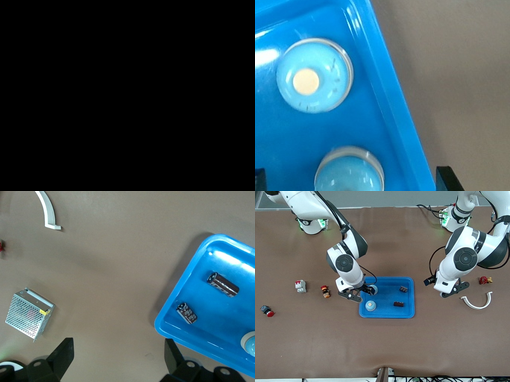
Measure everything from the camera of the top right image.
If I'm looking through this camera, how far away is the blue bell at 350,185 in cm? Reply in plain English.

Somewhere near 23.7 cm.

Would you say the end effector should go up or down, in its camera view, to point directly at the blue bell at 350,185? Reply in plain English.

Down, in its own frame.

Need the left-right offset of the blue bell at 350,185 wrt the fingertips. Report lengths in cm. Reply in plain English.

Roughly 0.4 cm left for the blue bell at 350,185.

